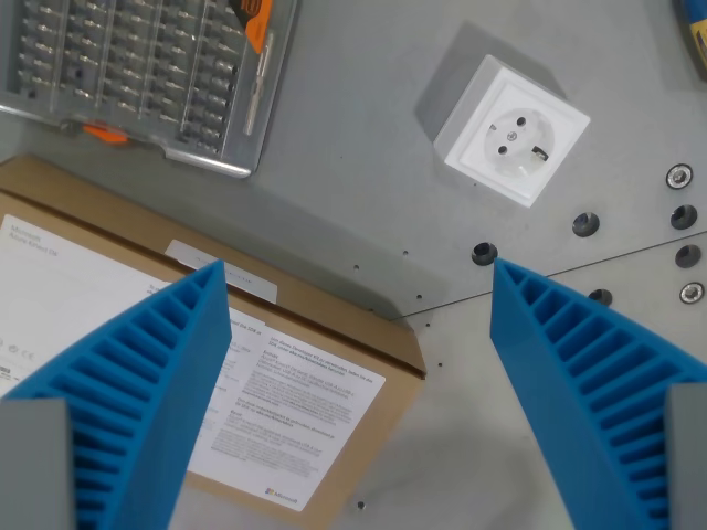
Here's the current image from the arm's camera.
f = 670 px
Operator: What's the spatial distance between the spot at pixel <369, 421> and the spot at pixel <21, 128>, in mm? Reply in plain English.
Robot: I get 293 millimetres.
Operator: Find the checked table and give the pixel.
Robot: I can't spot any checked table.
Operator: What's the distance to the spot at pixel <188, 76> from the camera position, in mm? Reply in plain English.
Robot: It's roughly 398 millimetres from the lens.
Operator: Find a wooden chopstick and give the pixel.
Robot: I can't spot any wooden chopstick.
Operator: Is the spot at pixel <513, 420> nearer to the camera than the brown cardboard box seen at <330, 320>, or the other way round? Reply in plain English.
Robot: The closer one is the brown cardboard box seen at <330, 320>.
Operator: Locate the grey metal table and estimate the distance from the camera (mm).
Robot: <355, 166>, 438 millimetres
